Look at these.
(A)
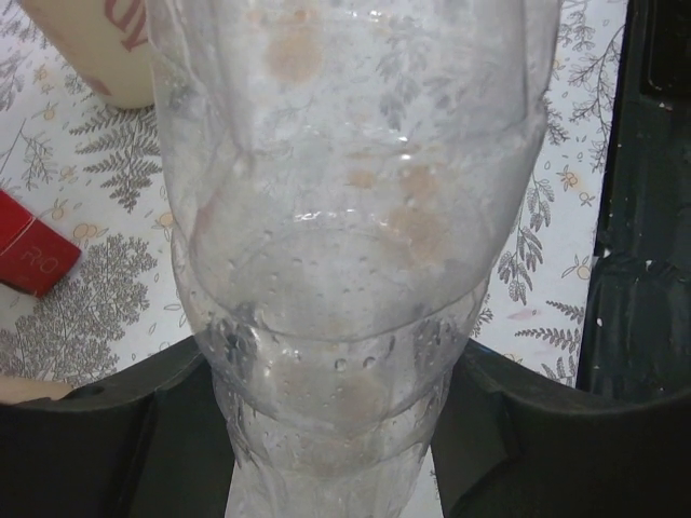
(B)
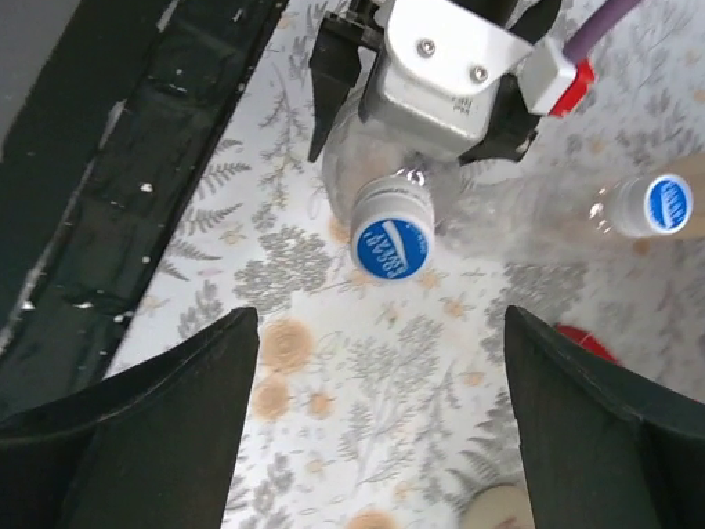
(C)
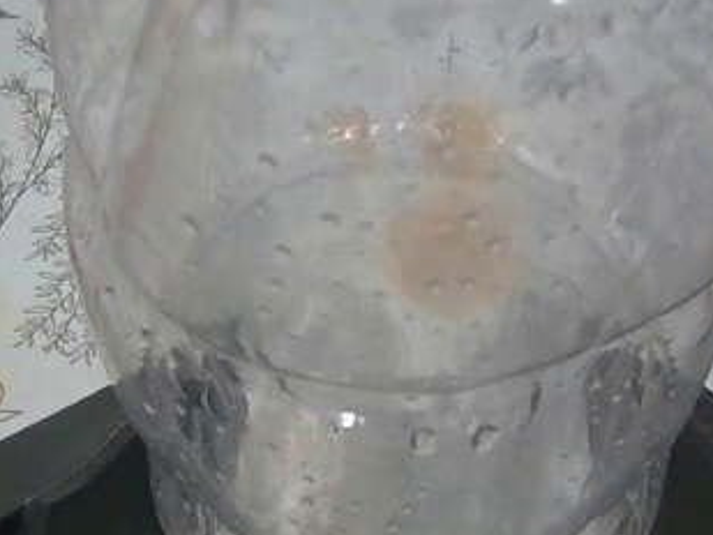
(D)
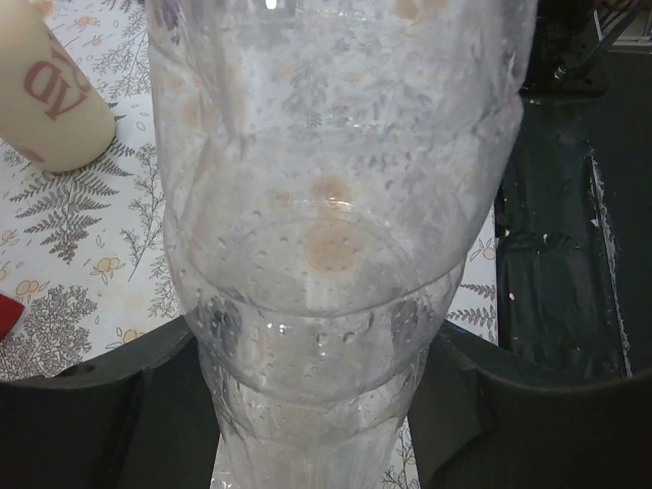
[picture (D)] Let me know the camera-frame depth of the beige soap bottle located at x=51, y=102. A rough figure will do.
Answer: 27 cm.
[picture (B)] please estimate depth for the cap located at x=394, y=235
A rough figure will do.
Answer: 18 cm.
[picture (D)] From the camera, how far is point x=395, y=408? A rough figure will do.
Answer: 10 cm.
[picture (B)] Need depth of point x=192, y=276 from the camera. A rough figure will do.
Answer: 41 cm.
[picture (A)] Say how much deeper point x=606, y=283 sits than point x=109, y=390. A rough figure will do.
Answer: 18 cm.
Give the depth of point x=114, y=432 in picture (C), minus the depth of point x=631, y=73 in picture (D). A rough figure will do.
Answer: -22 cm.
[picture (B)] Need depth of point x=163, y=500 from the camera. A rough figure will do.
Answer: 9 cm.
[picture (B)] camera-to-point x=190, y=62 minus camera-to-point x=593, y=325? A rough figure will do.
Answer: -8 cm.
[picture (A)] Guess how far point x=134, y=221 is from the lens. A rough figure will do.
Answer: 29 cm.
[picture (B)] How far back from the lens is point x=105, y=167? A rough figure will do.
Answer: 39 cm.
